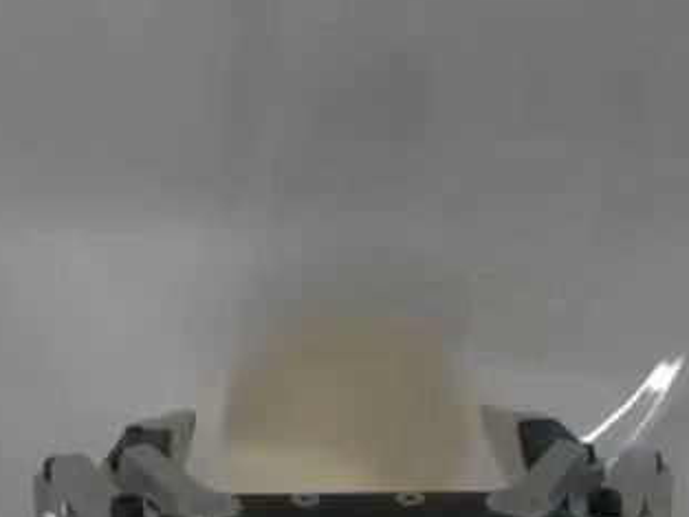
(1) How far into the scene is the bun at (335, 403), counting from the camera in mm? Number only.
Solution: 258
(2) More than 400 mm between the camera and the surface at (23, 53)? Write 1 for yes and 0 for no.
Solution: 0
(3) At what distance from the camera does the surface at (538, 326) appear in mm? Number only.
Solution: 269
(4) Find the real distance, not the image one, between the surface at (538, 326) and the bun at (335, 403). Answer in mm. Number only.
Solution: 79
